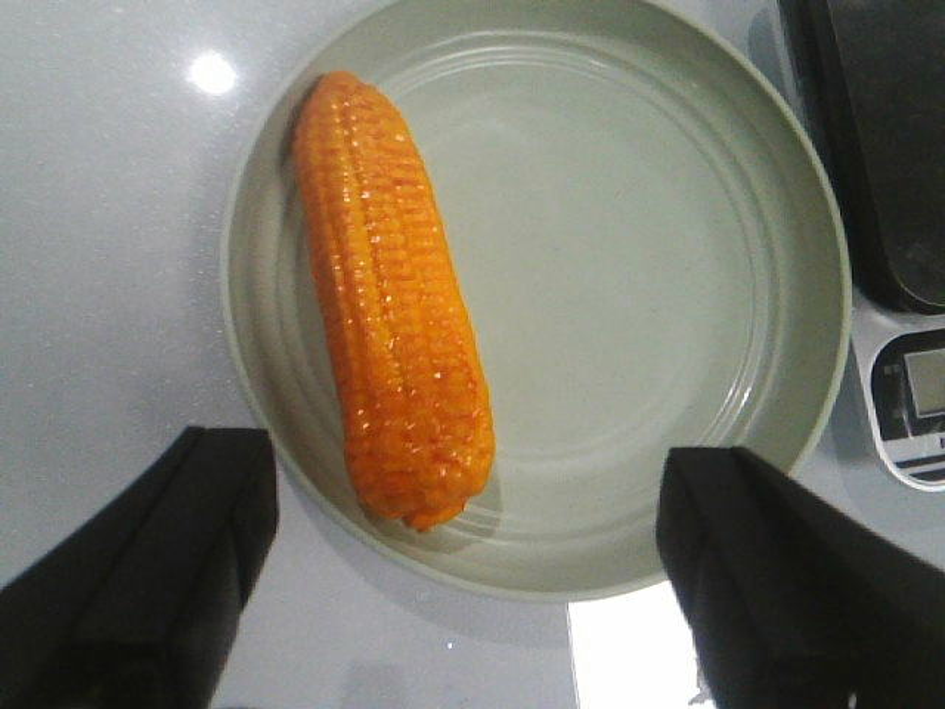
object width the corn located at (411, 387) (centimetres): 3.9
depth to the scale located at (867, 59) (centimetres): 24.1
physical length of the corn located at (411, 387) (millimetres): 134
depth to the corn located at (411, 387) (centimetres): 19.4
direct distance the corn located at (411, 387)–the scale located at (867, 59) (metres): 0.186
